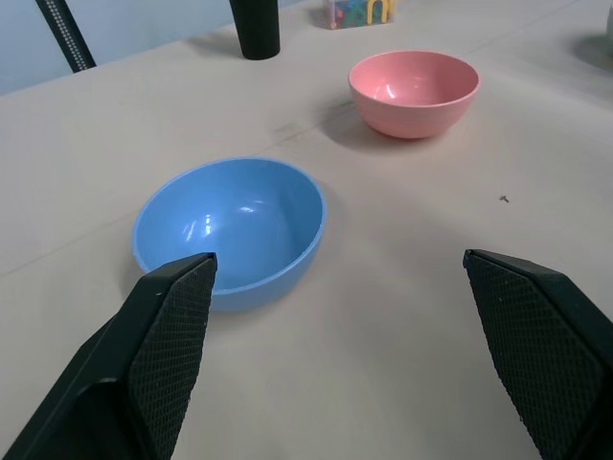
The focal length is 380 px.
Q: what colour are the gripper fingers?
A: black
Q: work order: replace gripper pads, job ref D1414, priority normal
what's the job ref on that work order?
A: the job ref is D1414.
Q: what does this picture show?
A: it's a gripper's view of a light-coloured table with a couple of bowls on it and a few other things partly visible at the back.
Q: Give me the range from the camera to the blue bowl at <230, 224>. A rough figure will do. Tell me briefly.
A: The depth is 31 centimetres.
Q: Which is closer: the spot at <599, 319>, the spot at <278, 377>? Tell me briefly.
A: It's the spot at <599, 319>.
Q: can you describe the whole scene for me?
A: two empty bowls, one blue and one pink, sit on a pale tabletop, with the blue one nearer the camera. two dark gripper fingers reach in from the lower corners. at the back there's part of a black cylindrical object and a colourful patterned item, both cut off by the top edge.
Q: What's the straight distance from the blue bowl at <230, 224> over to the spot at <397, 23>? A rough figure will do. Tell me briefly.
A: Straight line: 53 centimetres.
